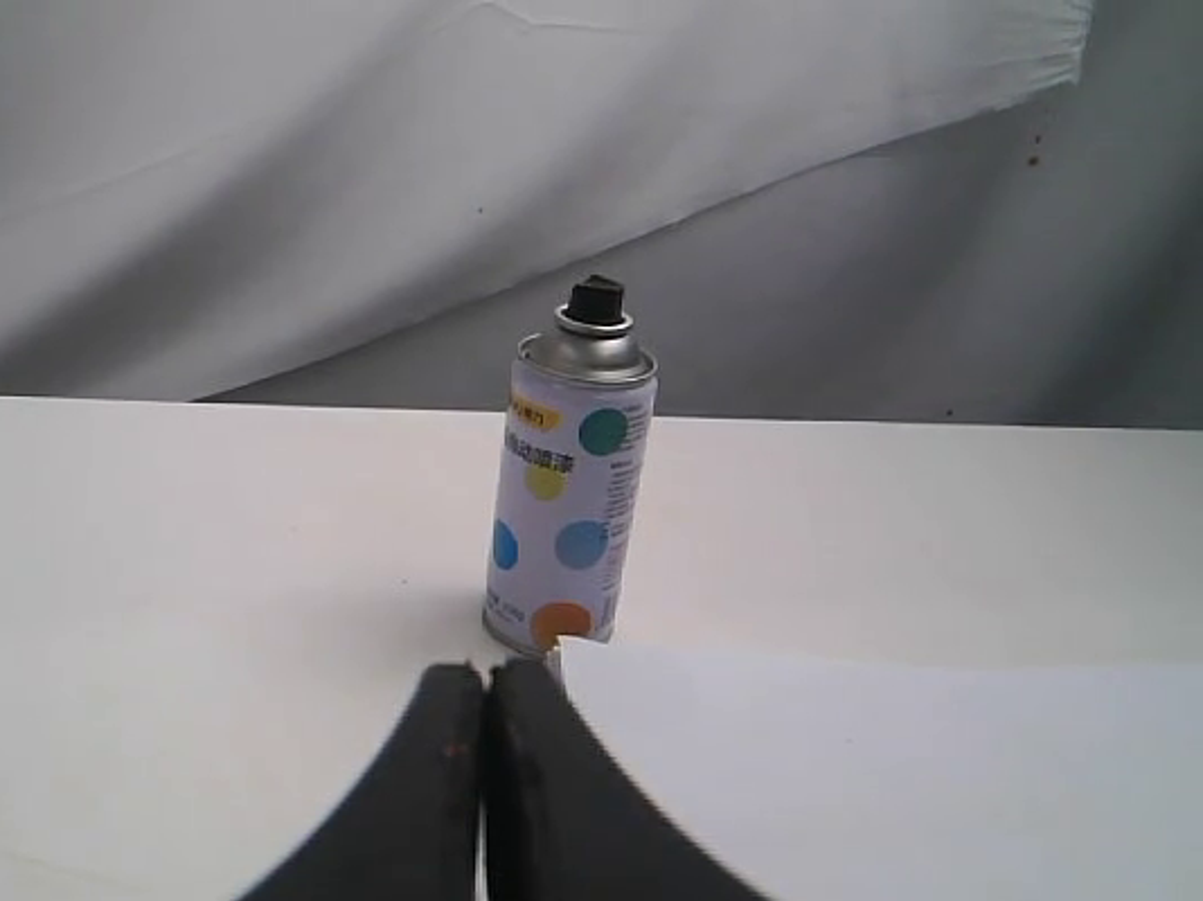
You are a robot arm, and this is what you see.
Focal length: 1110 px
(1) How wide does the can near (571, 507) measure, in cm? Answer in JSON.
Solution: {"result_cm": 6}
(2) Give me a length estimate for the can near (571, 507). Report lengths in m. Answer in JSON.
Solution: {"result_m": 0.16}
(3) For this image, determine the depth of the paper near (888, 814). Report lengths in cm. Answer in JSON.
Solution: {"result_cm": 41}
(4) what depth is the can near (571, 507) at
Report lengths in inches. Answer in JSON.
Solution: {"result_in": 17}
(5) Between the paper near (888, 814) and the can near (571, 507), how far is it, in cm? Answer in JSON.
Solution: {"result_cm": 16}
